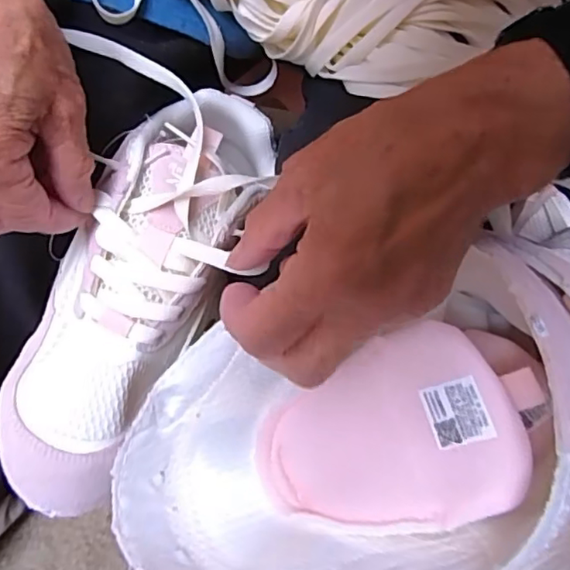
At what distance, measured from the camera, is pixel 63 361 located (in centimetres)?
27.0

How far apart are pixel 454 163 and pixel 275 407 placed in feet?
0.481

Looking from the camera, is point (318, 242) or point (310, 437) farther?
point (310, 437)

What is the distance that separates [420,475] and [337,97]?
0.652 ft

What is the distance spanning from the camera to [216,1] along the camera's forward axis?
29.9cm

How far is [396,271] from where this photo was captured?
0.198 metres

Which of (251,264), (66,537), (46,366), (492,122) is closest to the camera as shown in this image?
(492,122)

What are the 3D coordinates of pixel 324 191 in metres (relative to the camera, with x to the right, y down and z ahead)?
(0.014, -0.034, 0.204)

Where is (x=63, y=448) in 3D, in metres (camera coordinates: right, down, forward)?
(-0.098, 0.070, 0.260)

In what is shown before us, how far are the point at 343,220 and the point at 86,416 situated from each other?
0.151 m

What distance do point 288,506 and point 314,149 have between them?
163 millimetres

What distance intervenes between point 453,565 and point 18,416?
0.633ft

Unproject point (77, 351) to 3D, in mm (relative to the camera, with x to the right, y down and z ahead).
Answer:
(-97, 30, 271)

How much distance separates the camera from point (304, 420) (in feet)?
0.936

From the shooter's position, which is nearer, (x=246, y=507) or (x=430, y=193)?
(x=430, y=193)

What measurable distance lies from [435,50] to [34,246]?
248 millimetres

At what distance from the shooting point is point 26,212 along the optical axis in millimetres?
239

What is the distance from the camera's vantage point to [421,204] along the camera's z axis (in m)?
0.198

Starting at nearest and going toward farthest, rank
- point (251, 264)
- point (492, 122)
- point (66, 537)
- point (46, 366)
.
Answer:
point (492, 122)
point (251, 264)
point (46, 366)
point (66, 537)

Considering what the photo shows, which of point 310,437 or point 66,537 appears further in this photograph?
point 66,537

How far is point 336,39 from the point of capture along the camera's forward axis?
312 mm

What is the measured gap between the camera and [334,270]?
0.196m

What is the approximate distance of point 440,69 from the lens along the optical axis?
0.288m
